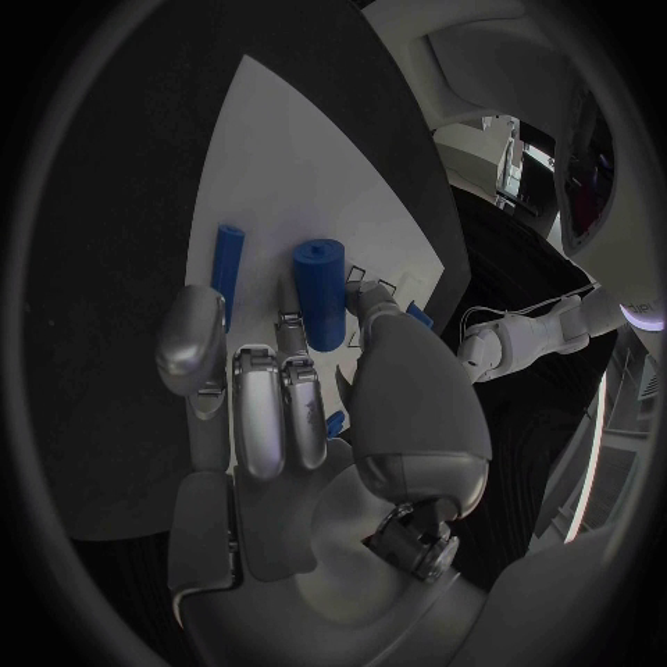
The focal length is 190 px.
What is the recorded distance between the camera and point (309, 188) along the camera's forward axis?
10.6 centimetres

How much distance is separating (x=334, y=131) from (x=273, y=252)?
76mm

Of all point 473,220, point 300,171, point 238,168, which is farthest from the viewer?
point 473,220

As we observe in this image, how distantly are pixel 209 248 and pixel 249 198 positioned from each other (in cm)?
3.1

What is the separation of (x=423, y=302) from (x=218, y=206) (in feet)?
1.099

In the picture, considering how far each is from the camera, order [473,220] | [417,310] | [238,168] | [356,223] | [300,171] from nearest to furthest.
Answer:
1. [238,168]
2. [300,171]
3. [356,223]
4. [417,310]
5. [473,220]

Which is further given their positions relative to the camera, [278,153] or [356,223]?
[356,223]

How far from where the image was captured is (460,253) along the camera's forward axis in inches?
14.58

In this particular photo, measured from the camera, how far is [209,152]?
62mm

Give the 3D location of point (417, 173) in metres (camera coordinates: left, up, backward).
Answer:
(-0.094, 0.137, -0.159)

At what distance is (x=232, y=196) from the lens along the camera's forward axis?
8.1 centimetres

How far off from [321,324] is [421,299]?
9.86 inches

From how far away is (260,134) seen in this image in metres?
0.073

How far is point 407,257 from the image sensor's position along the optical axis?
0.715 ft

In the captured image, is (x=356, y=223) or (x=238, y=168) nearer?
(x=238, y=168)

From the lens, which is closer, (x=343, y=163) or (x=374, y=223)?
(x=343, y=163)

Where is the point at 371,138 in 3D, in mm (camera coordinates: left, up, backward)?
(-32, 119, -112)

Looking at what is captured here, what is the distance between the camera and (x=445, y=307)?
0.483 metres

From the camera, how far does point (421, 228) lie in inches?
8.33

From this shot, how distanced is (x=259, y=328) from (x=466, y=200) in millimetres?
1703

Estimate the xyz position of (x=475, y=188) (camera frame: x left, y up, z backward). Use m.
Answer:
(-1.157, 0.914, -1.039)

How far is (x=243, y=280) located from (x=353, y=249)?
0.093 m

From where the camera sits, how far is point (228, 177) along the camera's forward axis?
75mm
